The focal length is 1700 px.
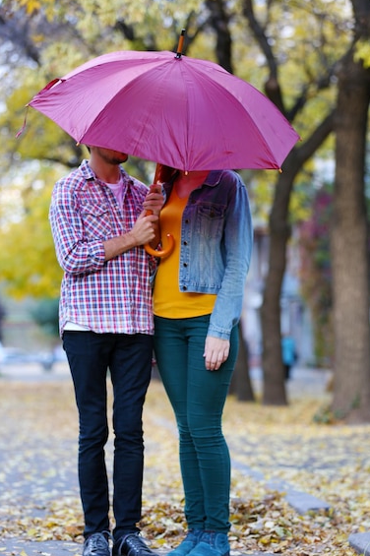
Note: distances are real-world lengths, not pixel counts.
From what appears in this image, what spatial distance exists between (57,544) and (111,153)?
7.22 ft

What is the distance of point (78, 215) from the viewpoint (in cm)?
777

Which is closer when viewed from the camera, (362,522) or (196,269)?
(196,269)

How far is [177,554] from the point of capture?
781cm

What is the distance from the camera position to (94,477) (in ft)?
25.6

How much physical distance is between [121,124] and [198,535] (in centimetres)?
200

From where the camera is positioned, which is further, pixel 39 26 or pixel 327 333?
pixel 327 333

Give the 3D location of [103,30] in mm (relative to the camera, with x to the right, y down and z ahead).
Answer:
(-1279, -3906, 26765)

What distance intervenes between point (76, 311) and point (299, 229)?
52.1 meters

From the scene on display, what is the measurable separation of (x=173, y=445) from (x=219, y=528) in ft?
34.7

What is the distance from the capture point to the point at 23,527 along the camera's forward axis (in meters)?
9.72

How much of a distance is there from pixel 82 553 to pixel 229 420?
1657cm

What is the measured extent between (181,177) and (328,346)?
51.0 meters

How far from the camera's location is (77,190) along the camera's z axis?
25.6 feet

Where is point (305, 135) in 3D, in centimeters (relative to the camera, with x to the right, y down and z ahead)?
(249, -294, 3503)

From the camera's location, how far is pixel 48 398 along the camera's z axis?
38.9m

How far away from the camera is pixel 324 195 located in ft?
173

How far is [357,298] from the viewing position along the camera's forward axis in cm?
2165

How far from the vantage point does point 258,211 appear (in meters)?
45.3

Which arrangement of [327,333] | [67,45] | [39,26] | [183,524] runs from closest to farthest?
[183,524] < [67,45] < [39,26] < [327,333]

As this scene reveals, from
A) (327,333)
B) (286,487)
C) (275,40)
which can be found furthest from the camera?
(327,333)

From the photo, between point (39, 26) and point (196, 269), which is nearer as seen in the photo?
point (196, 269)

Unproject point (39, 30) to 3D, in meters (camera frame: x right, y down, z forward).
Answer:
(-2.33, -3.96, 27.22)
